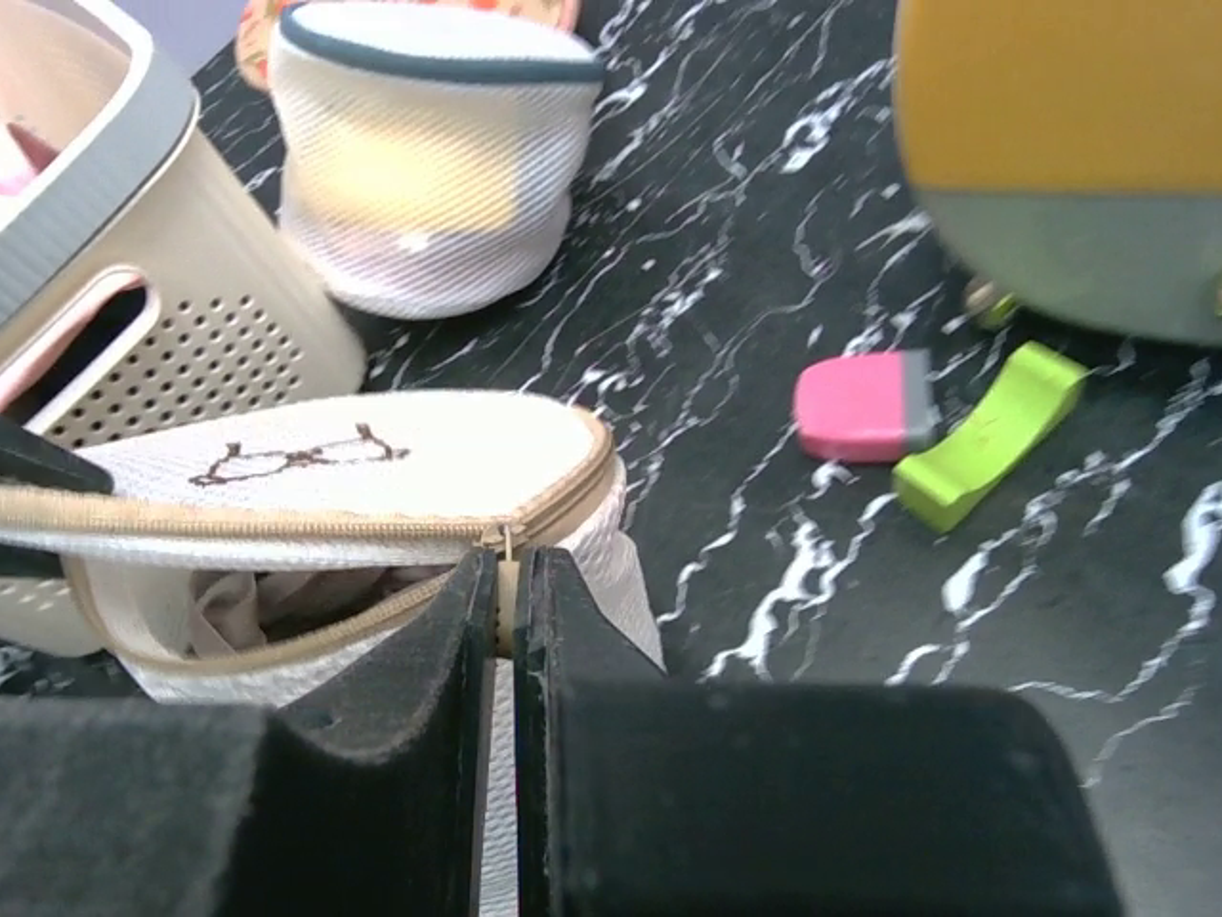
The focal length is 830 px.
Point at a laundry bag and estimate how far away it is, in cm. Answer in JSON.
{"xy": [430, 96], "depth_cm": 38.0}
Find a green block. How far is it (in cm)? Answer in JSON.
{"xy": [948, 476], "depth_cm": 30.8}
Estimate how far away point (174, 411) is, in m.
0.369
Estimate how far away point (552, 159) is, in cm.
40.7
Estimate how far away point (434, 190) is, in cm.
40.1
